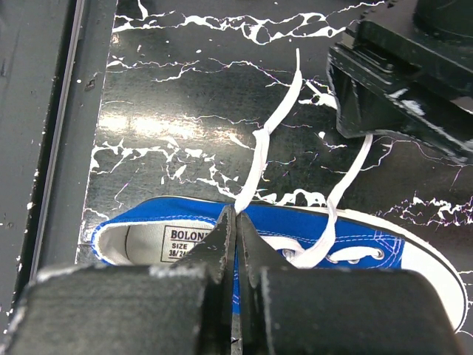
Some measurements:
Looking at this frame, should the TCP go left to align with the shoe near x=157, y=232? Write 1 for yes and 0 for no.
1
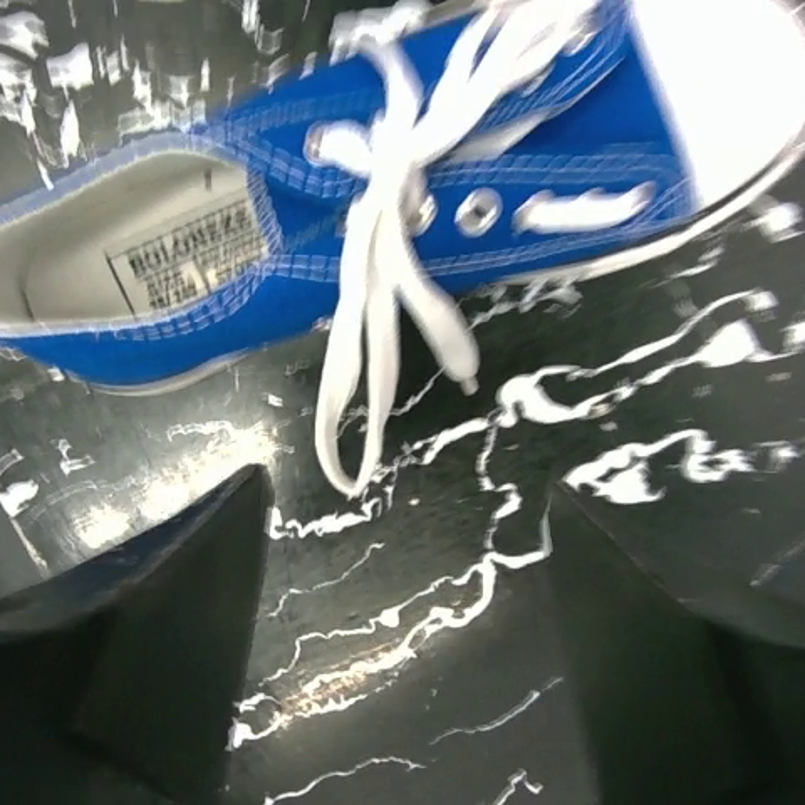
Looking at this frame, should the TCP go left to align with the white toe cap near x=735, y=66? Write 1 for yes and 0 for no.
0
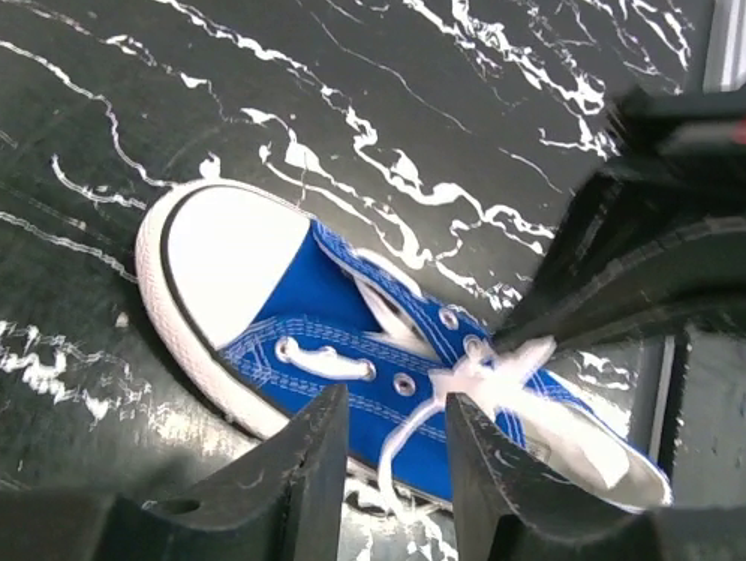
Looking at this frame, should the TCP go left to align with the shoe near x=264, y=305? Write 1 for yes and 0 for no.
1
